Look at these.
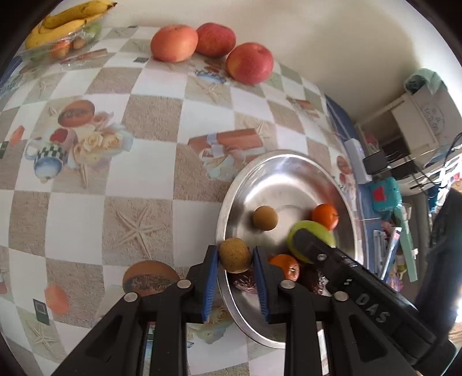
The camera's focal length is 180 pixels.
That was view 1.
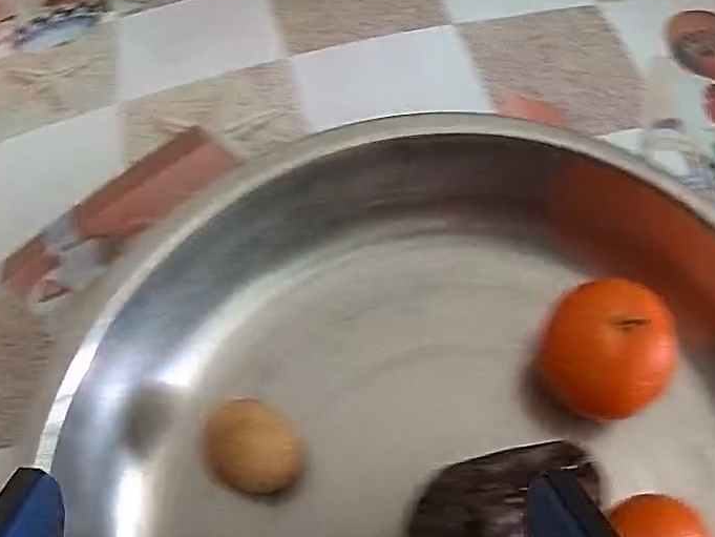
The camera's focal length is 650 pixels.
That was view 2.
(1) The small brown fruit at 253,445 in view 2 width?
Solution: I'd estimate 2.9cm.
